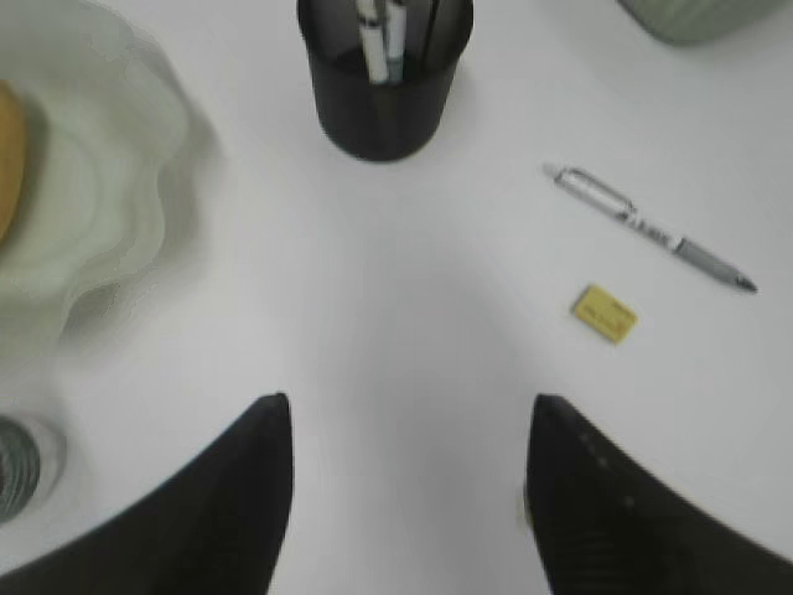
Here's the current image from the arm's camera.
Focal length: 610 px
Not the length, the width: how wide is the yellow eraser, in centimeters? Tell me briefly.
2.0 centimeters wide.

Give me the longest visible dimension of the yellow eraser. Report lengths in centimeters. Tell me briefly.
Around 3.2 centimeters long.

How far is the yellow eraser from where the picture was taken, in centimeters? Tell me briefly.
I'd say 35.2 centimeters.

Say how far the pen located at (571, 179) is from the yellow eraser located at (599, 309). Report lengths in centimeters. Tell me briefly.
About 8.0 centimeters.

